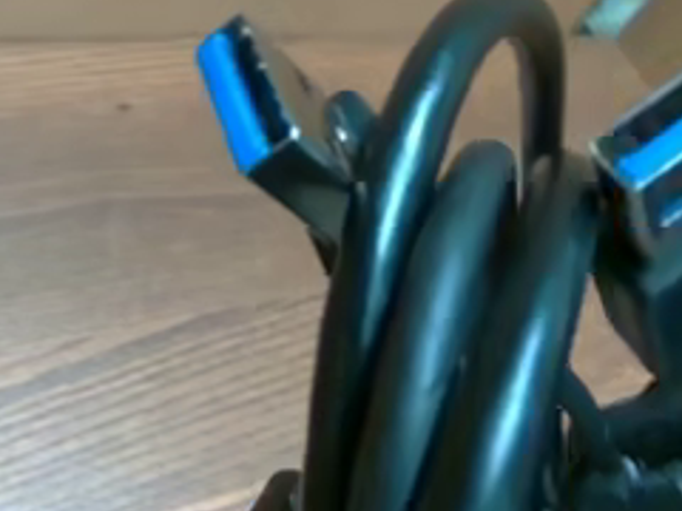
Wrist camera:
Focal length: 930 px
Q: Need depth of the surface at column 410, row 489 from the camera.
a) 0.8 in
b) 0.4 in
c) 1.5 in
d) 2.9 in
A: d
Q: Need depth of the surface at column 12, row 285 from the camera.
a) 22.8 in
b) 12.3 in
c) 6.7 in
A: a
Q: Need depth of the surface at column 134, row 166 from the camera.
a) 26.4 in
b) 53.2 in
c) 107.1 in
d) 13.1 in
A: a
